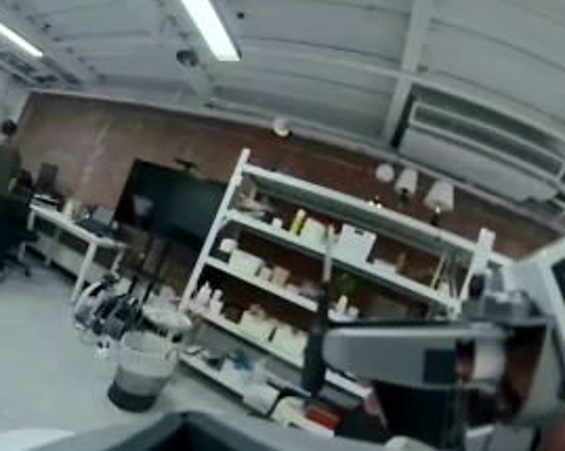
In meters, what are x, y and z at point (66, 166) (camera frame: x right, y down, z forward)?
(-2.969, -0.921, 3.741)

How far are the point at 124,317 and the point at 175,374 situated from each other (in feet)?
2.257

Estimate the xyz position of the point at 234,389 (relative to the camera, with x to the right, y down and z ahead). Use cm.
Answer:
(-32.9, 131.9, 235.3)

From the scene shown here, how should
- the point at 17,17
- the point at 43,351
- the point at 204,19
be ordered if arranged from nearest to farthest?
the point at 43,351
the point at 204,19
the point at 17,17

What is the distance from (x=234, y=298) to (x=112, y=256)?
1.488 metres

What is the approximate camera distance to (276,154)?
11.219ft

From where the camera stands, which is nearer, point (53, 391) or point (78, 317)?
point (53, 391)

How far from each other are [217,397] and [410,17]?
2941 millimetres

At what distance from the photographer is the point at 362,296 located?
8.951 ft

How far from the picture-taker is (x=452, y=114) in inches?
95.58

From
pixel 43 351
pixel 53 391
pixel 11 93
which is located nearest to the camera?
pixel 53 391

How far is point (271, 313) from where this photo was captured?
274.5cm

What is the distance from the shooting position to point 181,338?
2546mm

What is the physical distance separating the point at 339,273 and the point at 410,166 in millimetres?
1227

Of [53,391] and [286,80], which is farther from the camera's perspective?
[286,80]

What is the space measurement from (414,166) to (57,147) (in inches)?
181.30

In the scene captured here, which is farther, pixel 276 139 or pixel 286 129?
pixel 276 139

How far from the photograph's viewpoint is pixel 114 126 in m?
3.811

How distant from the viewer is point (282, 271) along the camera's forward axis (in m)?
2.647

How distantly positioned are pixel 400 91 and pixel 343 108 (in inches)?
36.40

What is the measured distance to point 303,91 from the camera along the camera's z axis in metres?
3.279

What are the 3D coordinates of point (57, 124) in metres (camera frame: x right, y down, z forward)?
(-3.347, -1.695, 3.994)

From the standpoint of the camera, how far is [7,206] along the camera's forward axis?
8.536ft
